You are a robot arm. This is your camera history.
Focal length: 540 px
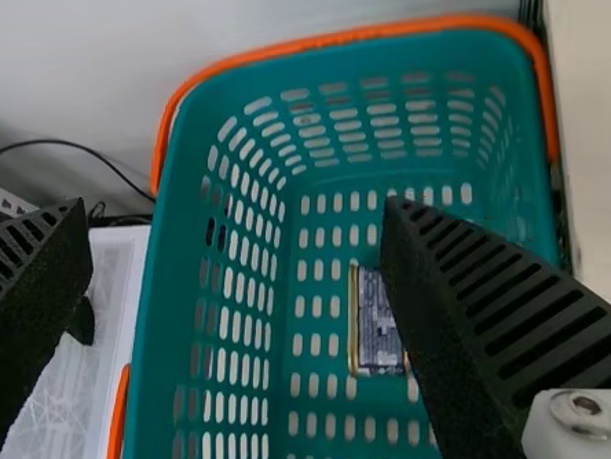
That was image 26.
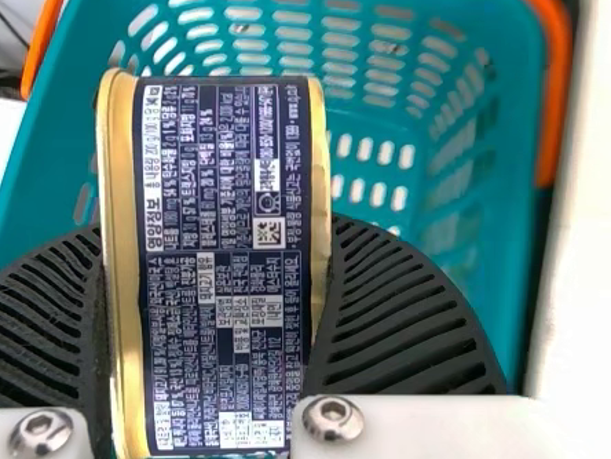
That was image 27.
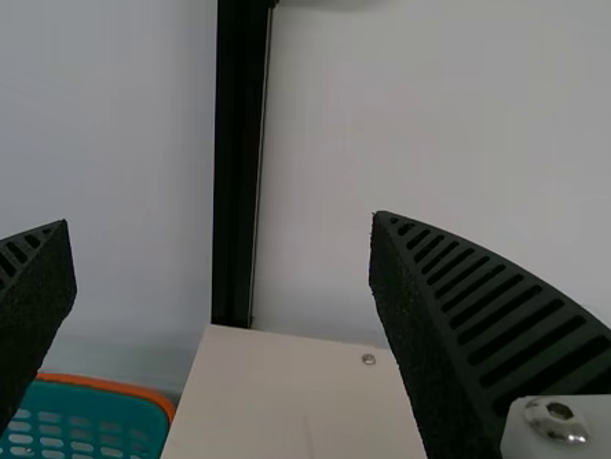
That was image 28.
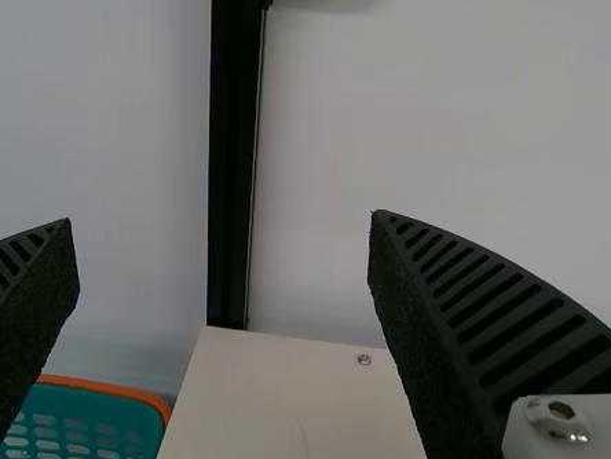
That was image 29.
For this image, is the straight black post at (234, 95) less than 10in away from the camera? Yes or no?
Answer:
No.
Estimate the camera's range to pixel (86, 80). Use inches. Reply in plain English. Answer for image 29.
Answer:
Pixel (86, 80) lies at roughly 18.7in from the camera.
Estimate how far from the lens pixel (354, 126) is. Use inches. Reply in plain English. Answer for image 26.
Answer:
The z-distance from the camera to pixel (354, 126) is 19.6in.
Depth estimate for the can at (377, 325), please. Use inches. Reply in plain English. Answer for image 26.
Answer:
In camera coordinates, the can at (377, 325) has a depth of 18.4in.
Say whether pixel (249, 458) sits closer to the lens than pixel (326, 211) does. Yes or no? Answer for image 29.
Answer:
Yes.
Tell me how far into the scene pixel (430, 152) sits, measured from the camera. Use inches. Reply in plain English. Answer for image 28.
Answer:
Measured from the camera, pixel (430, 152) is 20.4in away.
